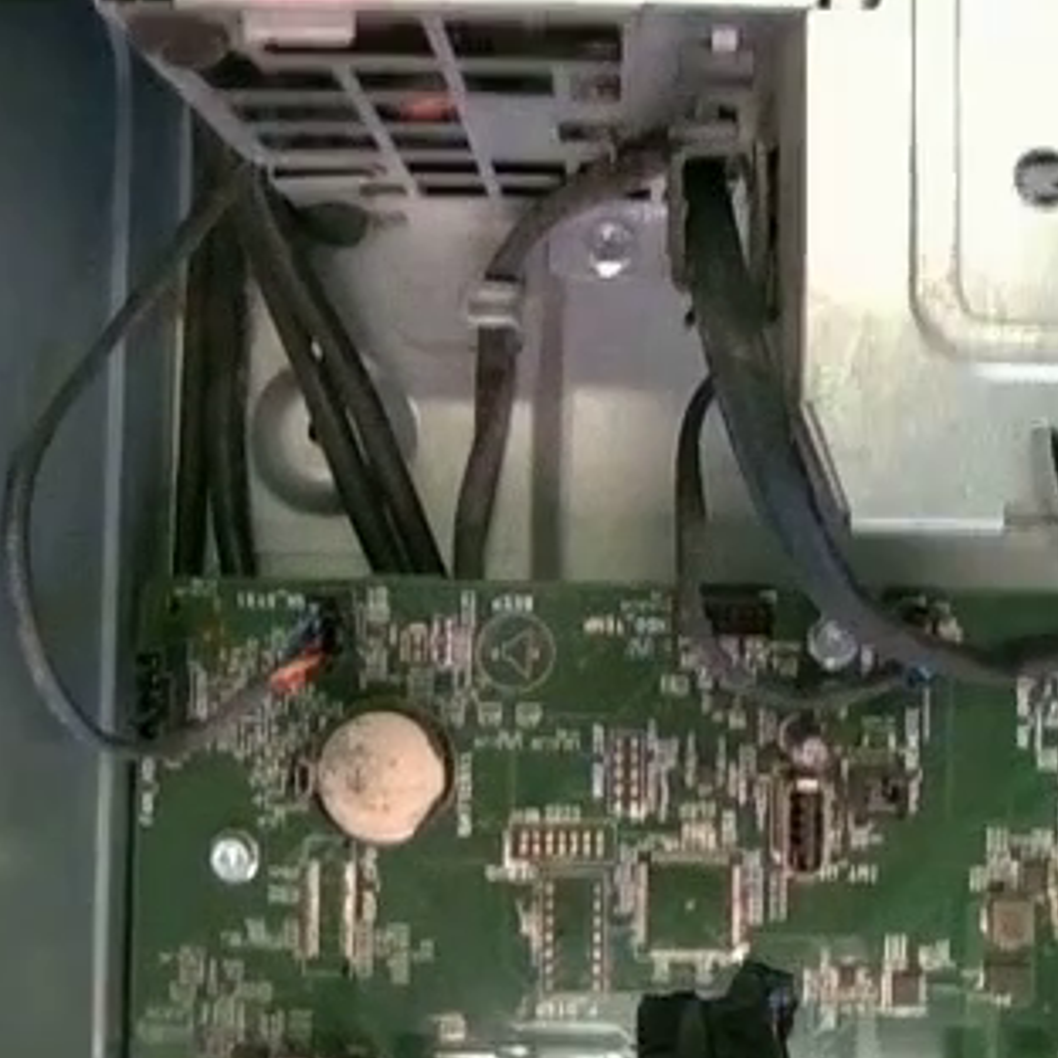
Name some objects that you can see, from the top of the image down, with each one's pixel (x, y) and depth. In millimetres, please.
1. black cable: [642, 157]; 185 mm
2. black cable: [272, 232]; 220 mm
3. metal screw: [612, 242]; 228 mm
4. black cable: [266, 256]; 221 mm
5. black cable: [693, 625]; 211 mm
6. metal screw: [832, 645]; 214 mm
7. cylindrical capacitor: [381, 771]; 208 mm
8. metal screw: [235, 859]; 212 mm

